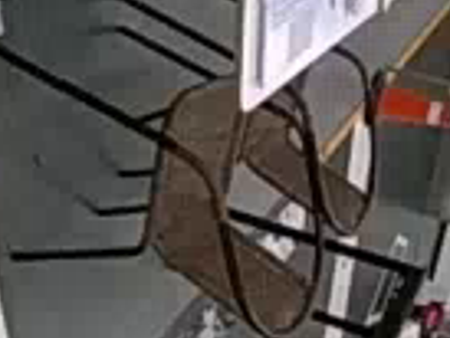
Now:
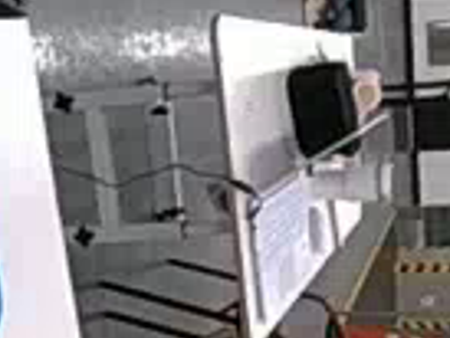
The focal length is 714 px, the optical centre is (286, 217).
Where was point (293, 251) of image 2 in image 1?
[317, 8]
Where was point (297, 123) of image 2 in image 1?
out of view
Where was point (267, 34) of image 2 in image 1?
out of view
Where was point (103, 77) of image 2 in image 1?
out of view
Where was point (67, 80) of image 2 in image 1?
out of view
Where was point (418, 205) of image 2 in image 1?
out of view
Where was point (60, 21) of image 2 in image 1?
out of view
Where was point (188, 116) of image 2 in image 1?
out of view
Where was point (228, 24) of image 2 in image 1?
out of view
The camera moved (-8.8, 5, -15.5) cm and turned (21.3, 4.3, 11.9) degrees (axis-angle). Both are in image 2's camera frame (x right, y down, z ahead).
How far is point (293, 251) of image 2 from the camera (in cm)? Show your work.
Match in image 1: (317, 8)
Lens distortion: small
With the camera's turn undone = (317, 8) rotated by (-21.3, -4.3, -11.9) degrees = (248, 281)
Shift in x = 248 − 293 = -45 px
Pixels from centre = 248 − 286 = -38 px
Depth = (focal length × move right − pixels from centre × move ahead) / shift = (714 × (-8.8) − (-38) × (-15.5)) / (-45) = (-6283.2 − 589) / (-45) = -6872.2 / (-45) = 152.7 cm
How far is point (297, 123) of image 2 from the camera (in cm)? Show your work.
Match in image 1: out of view, so can't triangulate
Estimated depth ≈ 161.5 cm
